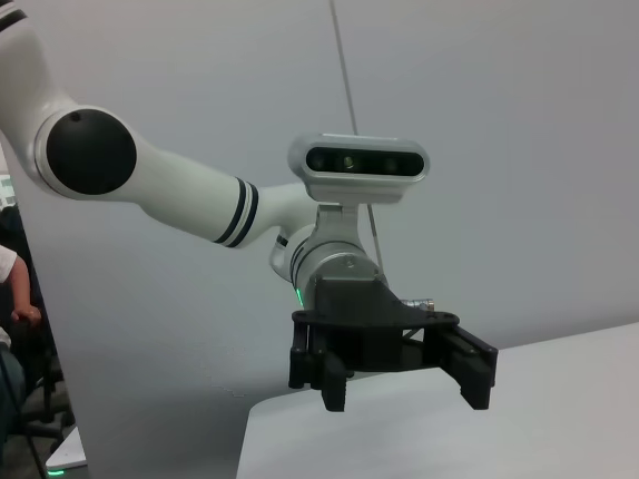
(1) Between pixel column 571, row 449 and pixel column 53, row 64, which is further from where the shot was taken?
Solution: In this photo, of pixel column 53, row 64 and pixel column 571, row 449, the more distant one is pixel column 53, row 64.
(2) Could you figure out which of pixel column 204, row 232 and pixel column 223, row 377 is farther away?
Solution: Between pixel column 204, row 232 and pixel column 223, row 377, the greater distance from the camera belongs to pixel column 223, row 377.
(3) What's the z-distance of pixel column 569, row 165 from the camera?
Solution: In this image, the depth of pixel column 569, row 165 is roughly 0.864 m.
